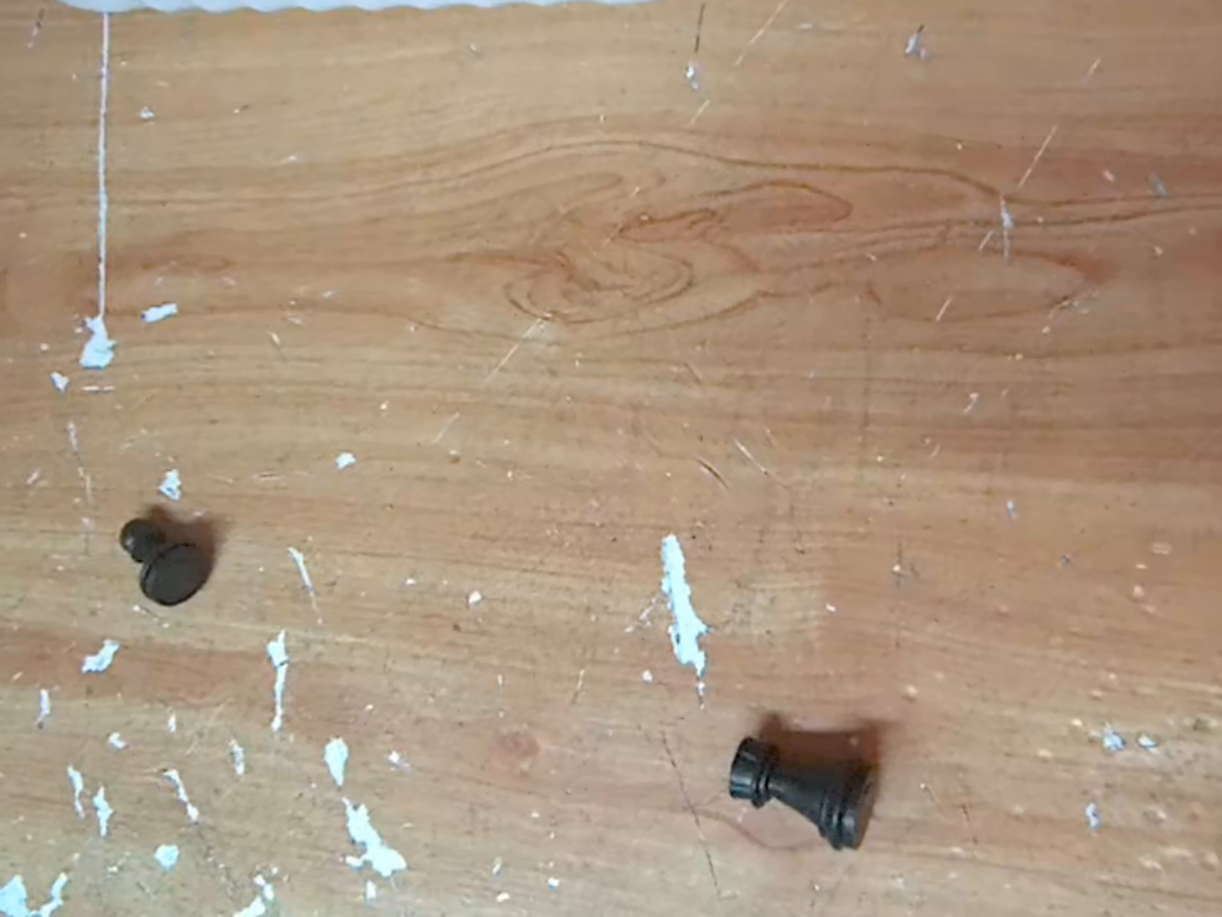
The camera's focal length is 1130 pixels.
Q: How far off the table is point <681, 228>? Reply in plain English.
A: Its height is 0.0 in.
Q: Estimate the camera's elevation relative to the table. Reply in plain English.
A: The camera is at 9.6 in.
